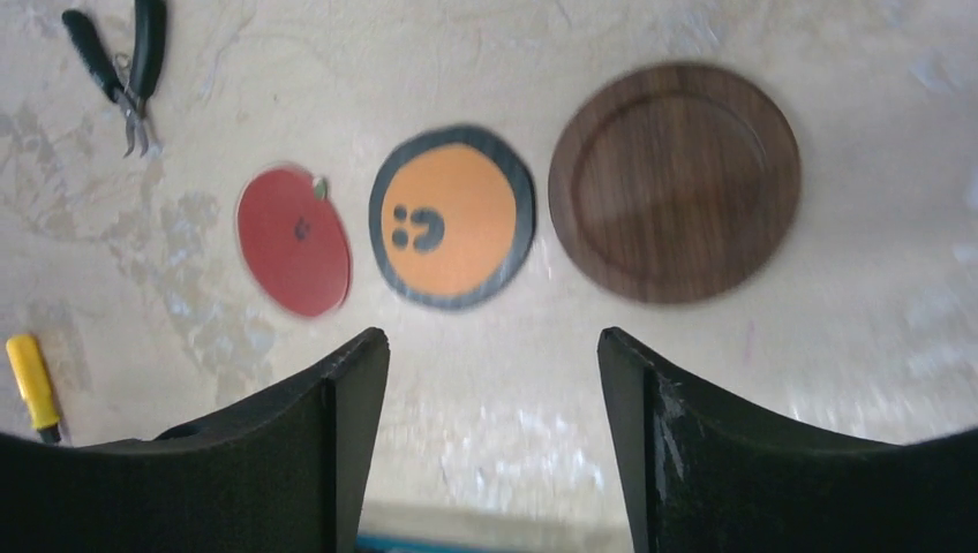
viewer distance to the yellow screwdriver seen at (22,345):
42.2 centimeters
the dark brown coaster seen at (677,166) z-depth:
18.3 centimeters
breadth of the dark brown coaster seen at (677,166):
8.9 centimeters
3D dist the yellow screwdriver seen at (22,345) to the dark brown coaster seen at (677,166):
53.7 centimeters
